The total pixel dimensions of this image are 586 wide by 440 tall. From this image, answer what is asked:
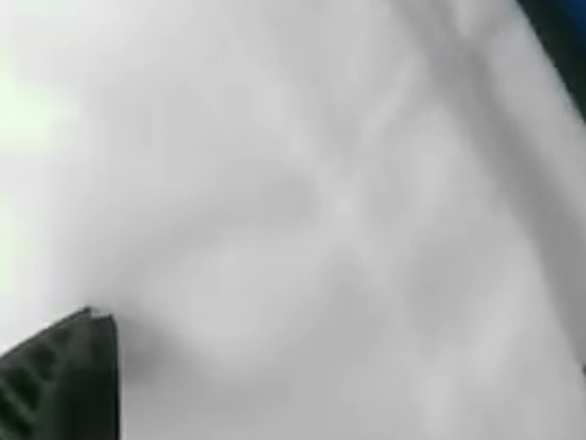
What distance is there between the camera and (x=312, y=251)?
0.450 ft

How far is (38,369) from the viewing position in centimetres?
11.7

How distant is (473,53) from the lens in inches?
5.14

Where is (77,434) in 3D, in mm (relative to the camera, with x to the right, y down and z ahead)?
(-26, 26, 119)

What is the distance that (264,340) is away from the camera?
5.58 inches

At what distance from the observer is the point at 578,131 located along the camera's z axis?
0.434 ft

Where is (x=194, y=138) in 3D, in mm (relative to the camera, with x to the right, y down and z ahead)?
(-13, -11, 135)

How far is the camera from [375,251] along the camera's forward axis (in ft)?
0.447

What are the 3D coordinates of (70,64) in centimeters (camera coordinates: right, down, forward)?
(-3.1, -2.2, 13.5)

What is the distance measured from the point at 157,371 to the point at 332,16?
0.187 ft

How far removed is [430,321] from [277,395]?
2.4 centimetres

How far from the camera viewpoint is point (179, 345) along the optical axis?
0.144 meters

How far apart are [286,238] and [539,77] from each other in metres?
0.039

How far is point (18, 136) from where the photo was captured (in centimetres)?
13.8

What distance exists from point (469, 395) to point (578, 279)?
21 mm

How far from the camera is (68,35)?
13.5cm
